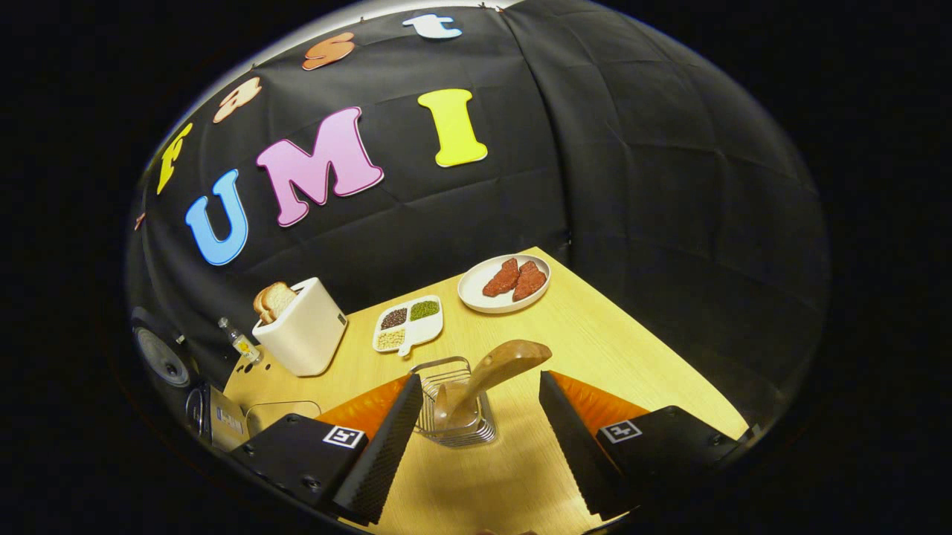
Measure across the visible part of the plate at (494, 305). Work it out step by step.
True span ≈ 20.8 cm
Opposite edges: (459, 295), (550, 272)
Span in pixels = √((550 - 459)² + (295 - 272)²) = 94 px
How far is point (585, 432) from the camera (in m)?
0.067
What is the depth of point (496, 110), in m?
0.614
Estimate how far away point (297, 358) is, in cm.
35.6
